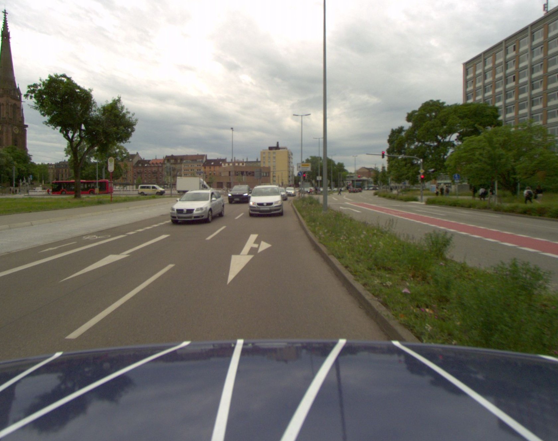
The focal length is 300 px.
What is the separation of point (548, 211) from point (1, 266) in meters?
24.9

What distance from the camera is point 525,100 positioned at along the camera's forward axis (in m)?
74.5

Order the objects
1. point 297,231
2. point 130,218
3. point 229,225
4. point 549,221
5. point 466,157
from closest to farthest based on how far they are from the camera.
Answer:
point 297,231, point 229,225, point 130,218, point 549,221, point 466,157

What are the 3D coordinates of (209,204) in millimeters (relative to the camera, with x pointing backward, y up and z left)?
(-13454, 753, 3254)

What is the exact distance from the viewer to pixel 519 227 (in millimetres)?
15076

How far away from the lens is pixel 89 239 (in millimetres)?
9859

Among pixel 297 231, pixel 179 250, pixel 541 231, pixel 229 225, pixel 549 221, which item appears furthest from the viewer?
pixel 549 221

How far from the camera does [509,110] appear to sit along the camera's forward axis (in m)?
80.1

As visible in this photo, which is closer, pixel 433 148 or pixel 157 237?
pixel 157 237

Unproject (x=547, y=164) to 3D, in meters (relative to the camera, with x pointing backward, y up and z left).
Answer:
(-31.16, 5.38, -24.51)

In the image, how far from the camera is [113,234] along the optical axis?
34.8 feet

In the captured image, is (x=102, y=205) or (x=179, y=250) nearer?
(x=179, y=250)

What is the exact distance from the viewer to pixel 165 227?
12.6m

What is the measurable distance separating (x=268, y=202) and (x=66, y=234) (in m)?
9.40

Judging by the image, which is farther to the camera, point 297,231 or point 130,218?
point 130,218

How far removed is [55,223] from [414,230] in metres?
15.3

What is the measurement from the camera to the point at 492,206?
25080 millimetres

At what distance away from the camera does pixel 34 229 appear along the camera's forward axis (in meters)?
11.1

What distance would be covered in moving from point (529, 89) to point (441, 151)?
3040cm

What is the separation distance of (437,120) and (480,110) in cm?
678

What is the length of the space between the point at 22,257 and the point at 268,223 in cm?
865

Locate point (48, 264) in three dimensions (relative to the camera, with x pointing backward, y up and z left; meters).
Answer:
(-6.55, -1.04, 5.40)

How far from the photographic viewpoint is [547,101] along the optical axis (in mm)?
69738
